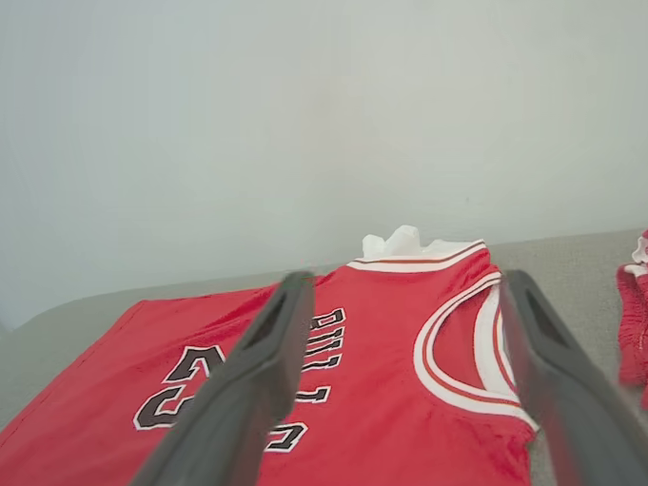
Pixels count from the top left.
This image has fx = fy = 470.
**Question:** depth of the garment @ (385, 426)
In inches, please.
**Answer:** 11.0 inches

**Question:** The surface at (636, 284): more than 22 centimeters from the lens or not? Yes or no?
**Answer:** Yes

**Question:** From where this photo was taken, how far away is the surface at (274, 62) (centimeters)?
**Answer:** 60.3 centimeters

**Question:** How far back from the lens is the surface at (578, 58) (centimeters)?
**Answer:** 46.6 centimeters

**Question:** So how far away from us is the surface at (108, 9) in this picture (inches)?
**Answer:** 25.8 inches

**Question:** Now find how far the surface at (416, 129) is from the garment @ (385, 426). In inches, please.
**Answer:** 15.6 inches

